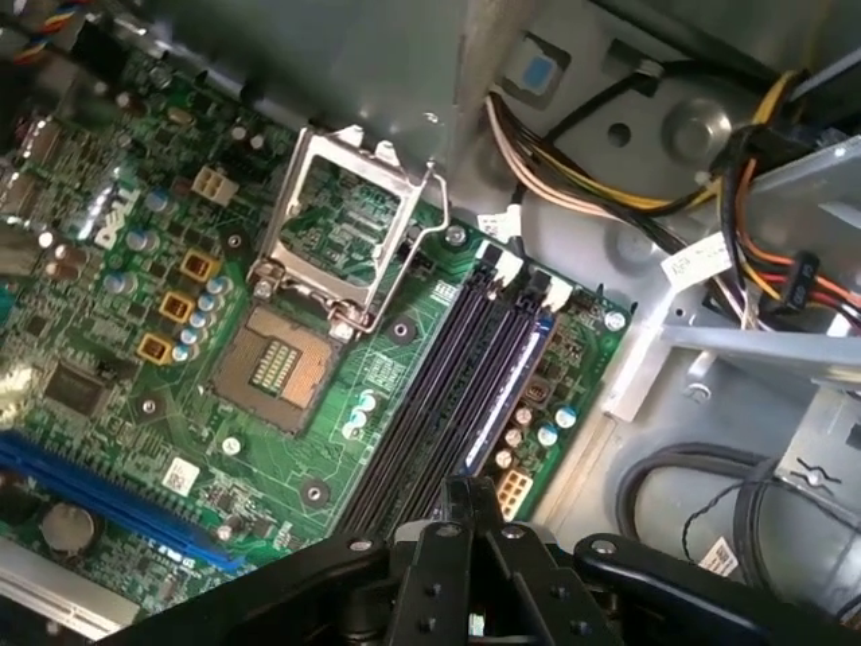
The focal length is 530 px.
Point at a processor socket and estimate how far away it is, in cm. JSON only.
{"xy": [276, 365], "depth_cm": 21.3}
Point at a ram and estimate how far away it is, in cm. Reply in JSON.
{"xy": [525, 353], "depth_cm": 19.2}
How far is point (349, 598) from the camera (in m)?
0.100
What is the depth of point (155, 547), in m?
0.215
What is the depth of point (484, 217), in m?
0.220
